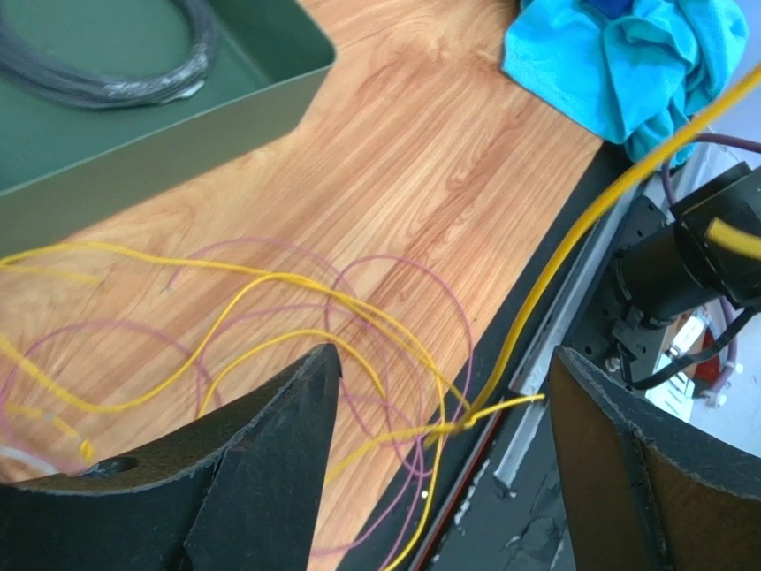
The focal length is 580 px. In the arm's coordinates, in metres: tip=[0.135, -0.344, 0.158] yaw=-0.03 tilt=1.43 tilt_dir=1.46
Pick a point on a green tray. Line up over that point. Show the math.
Green tray: at (7, 168)
Spot straight below the gripper: (280, 476)
Error right in the picture ≈ -0.143 m
Error up in the picture ≈ 0.112 m
Picture right, in the arm's axes = (cos(yaw), sin(yaw)) = (cos(-0.03), sin(-0.03)) = (1.000, -0.030)
Picture up, in the arm's axes = (-sin(yaw), cos(yaw)) = (0.030, 1.000)
Move = error right × picture right + error up × picture up = -0.143 × (1.000, -0.030) + 0.112 × (0.030, 1.000) = (-0.140, 0.116) m
Goal = tip + move = (0.135, -0.344) + (-0.140, 0.116) = (-0.005, -0.228) m
Length of the move = √((-0.140)² + 0.116²) = 0.182 m
Lined up before the move (within 0.02 m)? 0.182 ≥ 0.02, so no
